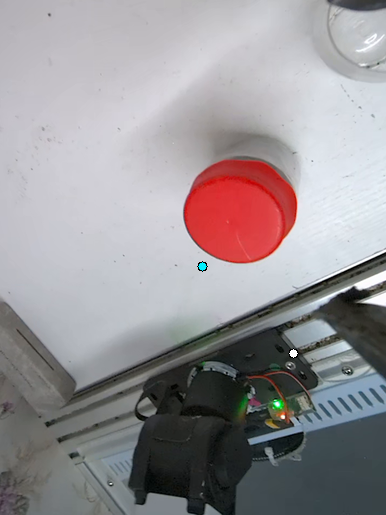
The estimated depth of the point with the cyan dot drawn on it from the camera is 43 cm.
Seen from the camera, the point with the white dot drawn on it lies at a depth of 44 cm.
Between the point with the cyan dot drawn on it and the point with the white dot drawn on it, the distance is 12 cm.
